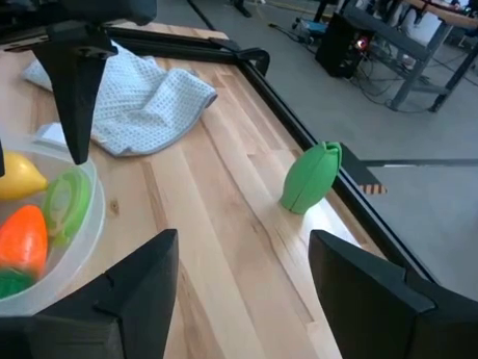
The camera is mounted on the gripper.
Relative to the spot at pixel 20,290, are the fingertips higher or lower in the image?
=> higher
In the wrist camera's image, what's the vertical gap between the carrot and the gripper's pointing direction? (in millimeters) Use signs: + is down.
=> 64
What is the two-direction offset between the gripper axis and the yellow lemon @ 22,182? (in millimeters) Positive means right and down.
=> (-180, 43)
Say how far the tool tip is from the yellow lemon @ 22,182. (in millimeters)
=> 254
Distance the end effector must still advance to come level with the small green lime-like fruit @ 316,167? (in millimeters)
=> 248
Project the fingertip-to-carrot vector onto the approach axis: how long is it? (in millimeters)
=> 105
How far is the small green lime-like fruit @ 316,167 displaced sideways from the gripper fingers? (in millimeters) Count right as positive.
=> 89
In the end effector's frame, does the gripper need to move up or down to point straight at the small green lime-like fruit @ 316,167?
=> down
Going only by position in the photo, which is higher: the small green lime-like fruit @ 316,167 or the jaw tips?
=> the small green lime-like fruit @ 316,167
